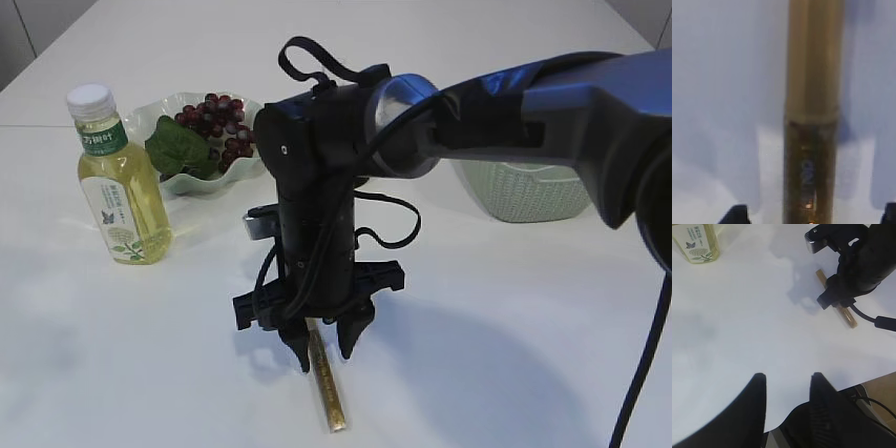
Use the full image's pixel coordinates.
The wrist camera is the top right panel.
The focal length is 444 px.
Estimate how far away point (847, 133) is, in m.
0.126
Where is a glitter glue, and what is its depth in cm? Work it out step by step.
Pixel: (809, 196)
Edge pixels: (783, 167), (834, 169)
Apparent span = sqrt((834 - 783)^2 + (169 - 167)^2) = 51 px
Actual span ≈ 1.4 cm
Distance = focal length * actual span / apparent span = 444 * 1.4 / 51 = 12.2 cm
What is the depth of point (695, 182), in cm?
13.5
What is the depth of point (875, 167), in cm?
13.1
